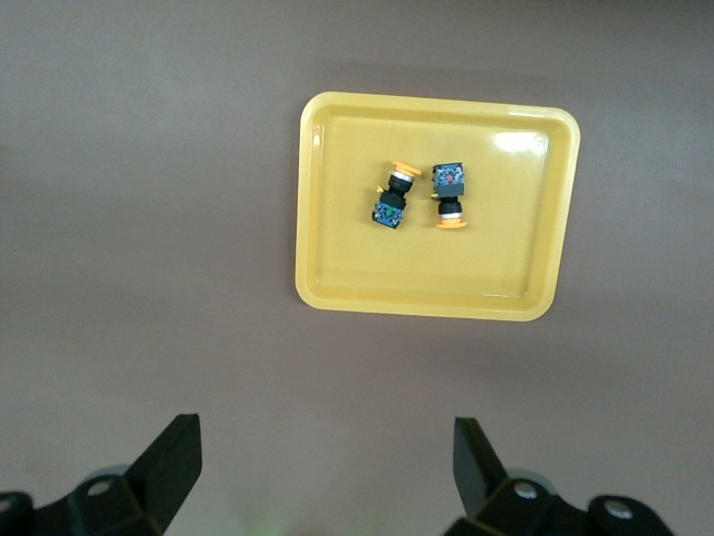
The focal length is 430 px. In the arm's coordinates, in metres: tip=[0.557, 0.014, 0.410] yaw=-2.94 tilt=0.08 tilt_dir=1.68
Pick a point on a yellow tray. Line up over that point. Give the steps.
Yellow tray: pixel (347, 247)
Spot straight below the gripper: (350, 254)
Gap right in the image ~ -0.004 m
Gap up in the image ~ 0.009 m
Image right, in the arm's axes = (cos(yaw), sin(yaw)) = (cos(-2.94), sin(-2.94)) = (-0.980, -0.200)
Image up, in the arm's axes = (-sin(yaw), cos(yaw)) = (0.200, -0.980)
Move = gap right * image right + gap up * image up = -0.004 * (-0.980, -0.200) + 0.009 * (0.200, -0.980) = (0.006, -0.008) m
Goal = tip + move = (0.557, 0.014) + (0.006, -0.008) = (0.563, 0.006) m
Distance to move = sqrt(0.006**2 + (-0.008)**2) = 0.010 m
Lined up already (within 0.02 m)? 0.010 < 0.02, so yes
